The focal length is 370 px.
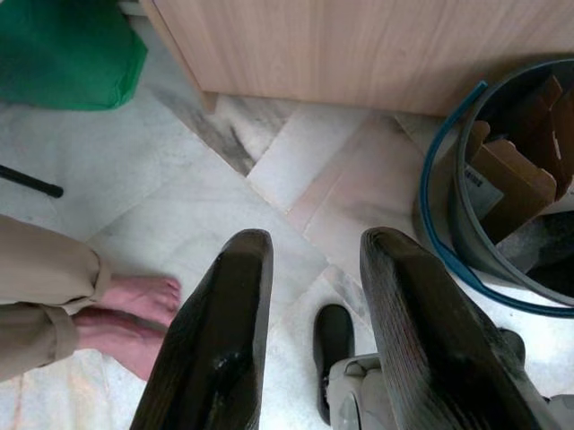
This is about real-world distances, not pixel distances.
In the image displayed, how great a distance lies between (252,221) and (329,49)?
336mm

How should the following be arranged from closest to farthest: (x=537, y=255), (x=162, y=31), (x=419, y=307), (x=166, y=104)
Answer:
(x=419, y=307) → (x=162, y=31) → (x=537, y=255) → (x=166, y=104)

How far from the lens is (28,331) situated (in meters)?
0.50

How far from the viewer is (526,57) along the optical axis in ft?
1.45

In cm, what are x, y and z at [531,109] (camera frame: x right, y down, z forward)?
(30.9, -13.4, 46.6)

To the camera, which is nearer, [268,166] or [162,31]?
[162,31]

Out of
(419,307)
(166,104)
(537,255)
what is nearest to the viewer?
(419,307)

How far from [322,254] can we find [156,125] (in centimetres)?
42.2

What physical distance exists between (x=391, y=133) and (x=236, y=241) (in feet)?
2.21

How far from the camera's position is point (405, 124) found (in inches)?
27.72

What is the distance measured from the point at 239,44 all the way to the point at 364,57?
0.17 m

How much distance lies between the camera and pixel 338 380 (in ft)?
1.36

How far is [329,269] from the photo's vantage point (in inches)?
26.09

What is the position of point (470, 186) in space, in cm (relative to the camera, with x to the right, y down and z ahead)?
(25.6, -3.9, 51.7)

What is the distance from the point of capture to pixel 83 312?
0.60 m

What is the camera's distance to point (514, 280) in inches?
16.40

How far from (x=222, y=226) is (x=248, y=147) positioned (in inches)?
6.41

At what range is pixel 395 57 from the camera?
0.47 meters

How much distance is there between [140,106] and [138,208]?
215 mm

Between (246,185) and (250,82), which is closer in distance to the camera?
(250,82)

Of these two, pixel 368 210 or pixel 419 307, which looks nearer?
pixel 419 307

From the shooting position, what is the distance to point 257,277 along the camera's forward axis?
0.07 m

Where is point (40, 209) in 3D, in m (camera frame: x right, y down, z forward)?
(-0.500, -0.010, 0.724)
